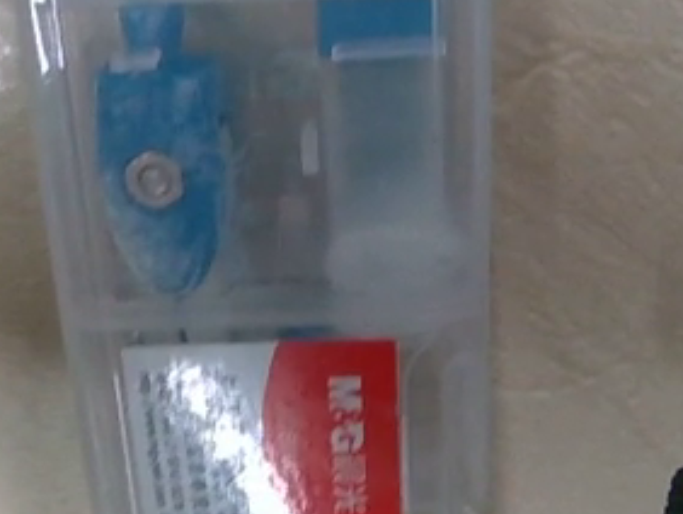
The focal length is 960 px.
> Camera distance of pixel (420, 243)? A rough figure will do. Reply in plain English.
The depth of pixel (420, 243) is 100mm.
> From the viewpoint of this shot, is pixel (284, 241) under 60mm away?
No
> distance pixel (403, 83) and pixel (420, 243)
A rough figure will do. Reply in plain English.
The estimated distance from pixel (420, 243) to pixel (403, 83) is 18mm.
